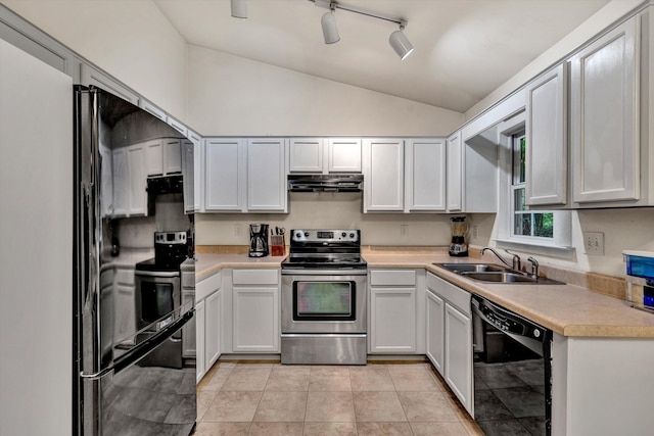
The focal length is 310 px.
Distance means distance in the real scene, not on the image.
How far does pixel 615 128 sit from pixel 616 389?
3.38 feet

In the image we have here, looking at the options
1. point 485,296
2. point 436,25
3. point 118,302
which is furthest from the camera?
point 436,25

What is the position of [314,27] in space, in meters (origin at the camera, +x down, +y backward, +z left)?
(-1.52, -2.46, 0.10)

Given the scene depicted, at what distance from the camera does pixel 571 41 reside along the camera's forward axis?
6.12ft

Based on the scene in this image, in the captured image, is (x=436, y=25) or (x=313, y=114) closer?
(x=436, y=25)

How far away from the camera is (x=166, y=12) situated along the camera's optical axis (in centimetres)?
279

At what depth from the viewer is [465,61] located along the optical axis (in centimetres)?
238

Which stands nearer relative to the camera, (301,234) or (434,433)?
(434,433)

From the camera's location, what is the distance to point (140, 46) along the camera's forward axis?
2.45m

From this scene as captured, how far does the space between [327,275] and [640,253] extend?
6.56 ft

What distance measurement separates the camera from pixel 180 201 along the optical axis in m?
1.58

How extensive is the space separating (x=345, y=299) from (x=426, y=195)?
134cm

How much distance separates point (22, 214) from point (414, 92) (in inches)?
124

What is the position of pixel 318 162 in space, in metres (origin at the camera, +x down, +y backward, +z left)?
(-0.56, -3.18, 0.09)

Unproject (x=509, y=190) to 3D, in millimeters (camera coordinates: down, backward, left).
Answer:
(-242, -2727, -1601)

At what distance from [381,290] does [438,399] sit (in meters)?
0.92

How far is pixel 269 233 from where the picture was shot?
11.2 feet

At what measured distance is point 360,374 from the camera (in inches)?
104

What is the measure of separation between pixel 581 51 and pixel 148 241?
6.95 feet

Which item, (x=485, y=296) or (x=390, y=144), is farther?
(x=390, y=144)

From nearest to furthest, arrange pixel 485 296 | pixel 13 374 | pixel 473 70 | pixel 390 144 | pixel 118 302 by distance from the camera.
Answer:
pixel 13 374
pixel 118 302
pixel 485 296
pixel 473 70
pixel 390 144

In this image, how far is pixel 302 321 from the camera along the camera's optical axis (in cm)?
278

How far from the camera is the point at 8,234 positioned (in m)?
0.84
